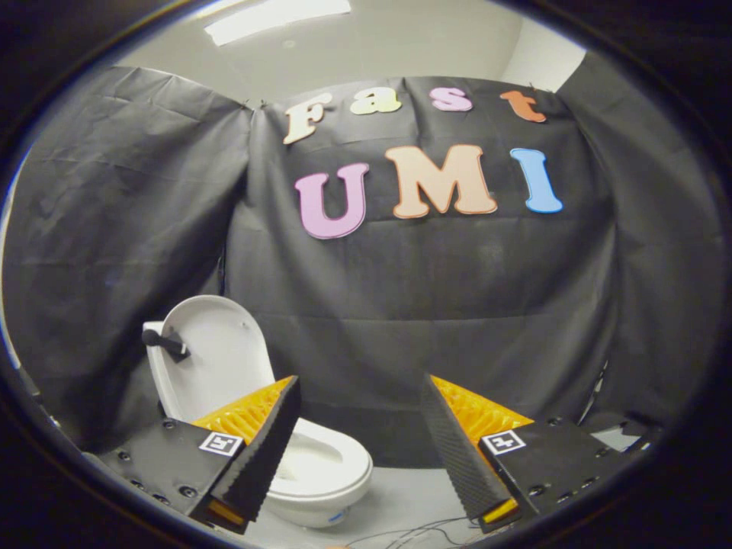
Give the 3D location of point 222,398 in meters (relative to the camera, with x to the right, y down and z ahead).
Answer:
(-0.391, 0.378, 0.513)

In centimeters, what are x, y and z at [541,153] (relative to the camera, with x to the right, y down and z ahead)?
(62.5, -50.8, 62.7)

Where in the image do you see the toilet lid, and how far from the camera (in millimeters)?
[217,366], 538 millimeters

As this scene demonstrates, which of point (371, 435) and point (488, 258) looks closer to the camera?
point (488, 258)

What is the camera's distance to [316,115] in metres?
0.85

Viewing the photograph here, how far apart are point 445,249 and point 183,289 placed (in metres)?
0.93

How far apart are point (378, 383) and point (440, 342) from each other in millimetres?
268

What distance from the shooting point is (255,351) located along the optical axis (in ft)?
2.16

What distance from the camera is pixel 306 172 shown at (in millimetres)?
876

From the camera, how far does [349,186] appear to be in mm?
810

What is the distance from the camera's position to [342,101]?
2.685 ft

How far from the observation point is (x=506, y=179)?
0.67 m

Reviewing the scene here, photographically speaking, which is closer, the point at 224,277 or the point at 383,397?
the point at 383,397

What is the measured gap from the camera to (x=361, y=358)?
79.6cm

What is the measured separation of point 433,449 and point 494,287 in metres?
0.75

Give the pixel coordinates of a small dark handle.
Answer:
(165, 344)

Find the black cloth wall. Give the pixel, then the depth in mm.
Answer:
[452,319], 734 mm

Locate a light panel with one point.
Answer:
(277,17)

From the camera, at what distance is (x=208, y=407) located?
1.522 ft

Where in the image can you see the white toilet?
(319,476)

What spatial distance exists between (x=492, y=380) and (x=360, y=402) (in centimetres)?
47.3
